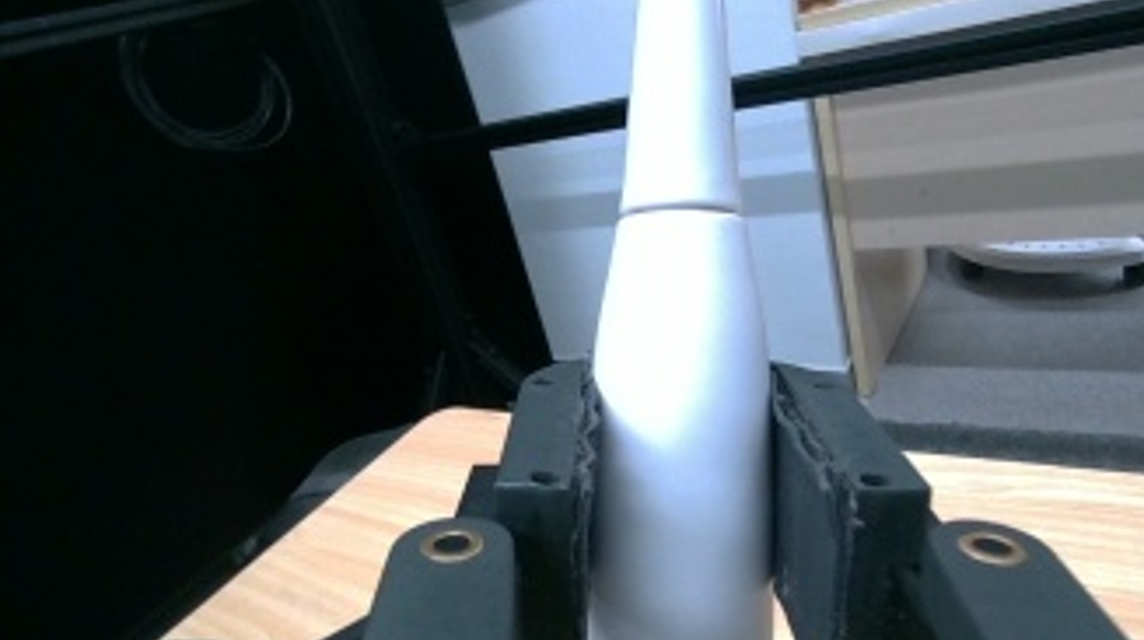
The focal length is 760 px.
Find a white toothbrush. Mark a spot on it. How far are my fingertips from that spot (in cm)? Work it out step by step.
Where the fingertips would meet: pixel (674, 421), depth: about 11.2 cm
White toothbrush: pixel (680, 484), depth: about 9.2 cm
Ahead = object depth - fingertip depth = 9.2 - 11.2 = -2.0 cm
Right of the fingertips: about -0.1 cm
Down from the fingertips: about 0.6 cm
Straight-line distance = sqrt(ahead^2 + right^2 + down^2) = sqrt((-2.0)^2 + (-0.1)^2 + 0.6^2) = 2.1 cm
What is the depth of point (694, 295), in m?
0.096
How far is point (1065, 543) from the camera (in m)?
0.345
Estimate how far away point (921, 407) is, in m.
1.428
